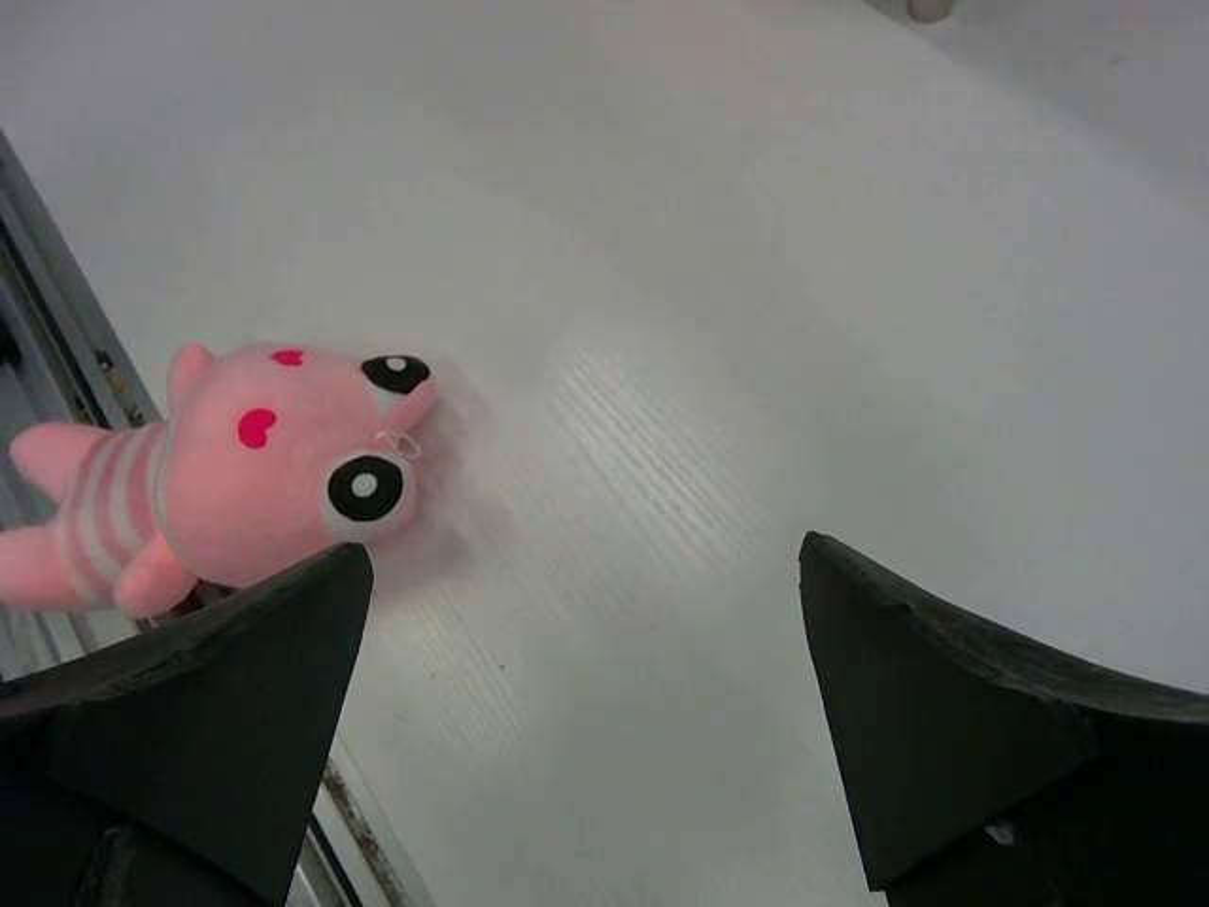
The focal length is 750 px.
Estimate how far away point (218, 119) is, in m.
0.472
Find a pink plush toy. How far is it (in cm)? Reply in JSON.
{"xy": [274, 463], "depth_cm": 29.0}
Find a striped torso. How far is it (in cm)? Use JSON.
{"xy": [106, 511], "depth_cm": 32.3}
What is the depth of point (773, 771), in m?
0.298
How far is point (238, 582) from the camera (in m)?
0.305
